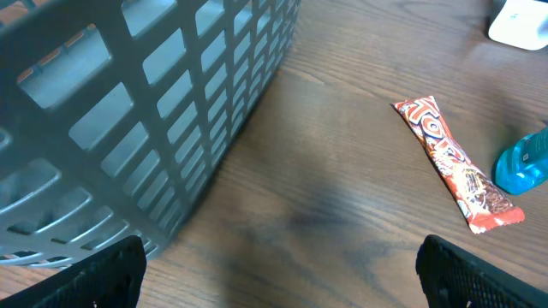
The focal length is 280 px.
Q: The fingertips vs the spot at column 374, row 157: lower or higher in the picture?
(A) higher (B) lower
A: B
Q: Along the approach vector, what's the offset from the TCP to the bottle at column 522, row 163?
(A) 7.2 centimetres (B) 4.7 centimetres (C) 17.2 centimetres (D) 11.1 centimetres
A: C
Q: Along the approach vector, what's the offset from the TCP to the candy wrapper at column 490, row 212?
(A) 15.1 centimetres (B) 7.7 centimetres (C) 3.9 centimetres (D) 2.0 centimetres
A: A
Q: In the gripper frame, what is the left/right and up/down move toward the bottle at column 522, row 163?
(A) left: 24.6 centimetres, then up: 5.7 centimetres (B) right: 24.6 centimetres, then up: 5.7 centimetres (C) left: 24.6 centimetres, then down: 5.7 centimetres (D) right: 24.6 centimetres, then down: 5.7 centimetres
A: D
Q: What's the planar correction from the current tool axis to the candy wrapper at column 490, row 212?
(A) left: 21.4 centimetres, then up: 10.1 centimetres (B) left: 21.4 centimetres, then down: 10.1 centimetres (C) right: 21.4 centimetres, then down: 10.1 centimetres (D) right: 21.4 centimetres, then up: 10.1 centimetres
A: C
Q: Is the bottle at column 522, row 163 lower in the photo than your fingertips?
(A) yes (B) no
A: B
